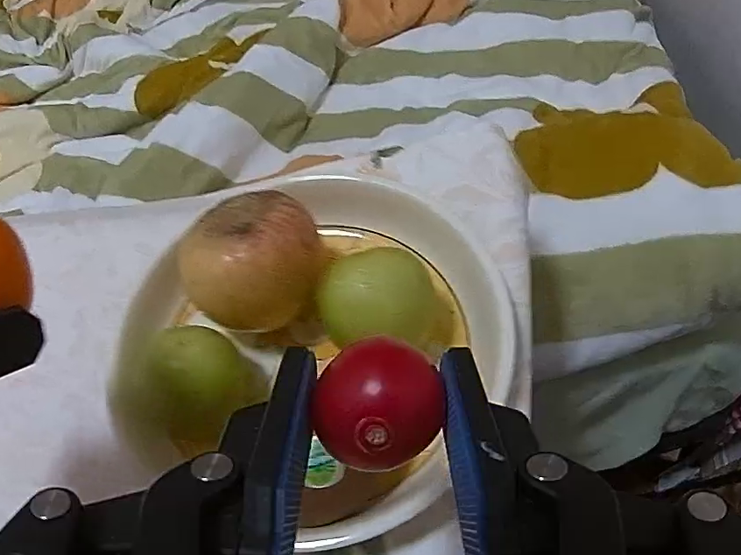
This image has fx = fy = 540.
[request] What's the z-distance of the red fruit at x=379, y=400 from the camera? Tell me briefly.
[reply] The red fruit at x=379, y=400 has a depth from the camera of 10.0 centimetres.
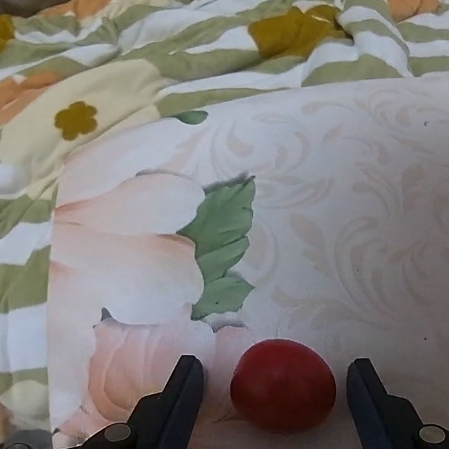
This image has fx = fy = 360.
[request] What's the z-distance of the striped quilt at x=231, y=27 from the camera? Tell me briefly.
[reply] The striped quilt at x=231, y=27 has a depth from the camera of 50.7 centimetres.
